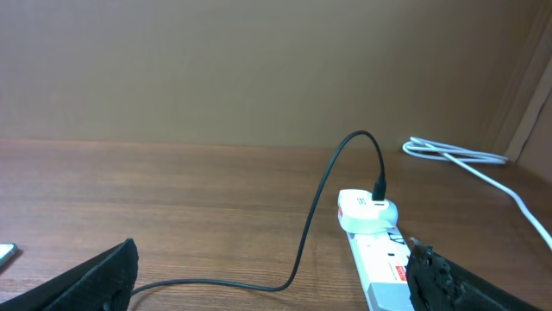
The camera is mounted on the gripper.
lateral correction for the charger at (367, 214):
Right
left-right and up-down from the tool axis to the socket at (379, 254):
12 centimetres right and 16 centimetres down
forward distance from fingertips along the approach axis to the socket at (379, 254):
17 centimetres
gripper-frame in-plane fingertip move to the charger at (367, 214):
11 centimetres right and 14 centimetres down
